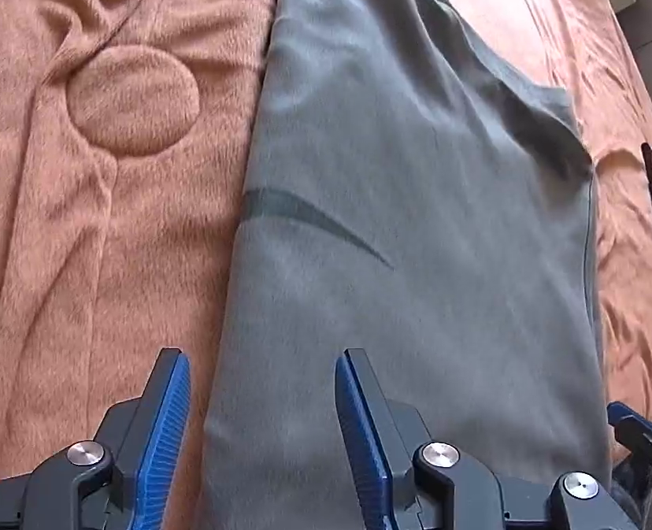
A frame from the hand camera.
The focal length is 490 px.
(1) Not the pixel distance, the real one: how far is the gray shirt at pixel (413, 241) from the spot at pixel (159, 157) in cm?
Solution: 12.3 cm
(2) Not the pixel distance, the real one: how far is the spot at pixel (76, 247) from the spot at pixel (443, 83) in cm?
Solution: 21.9 cm
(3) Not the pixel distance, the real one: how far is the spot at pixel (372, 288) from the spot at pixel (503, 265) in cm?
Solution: 10.0 cm
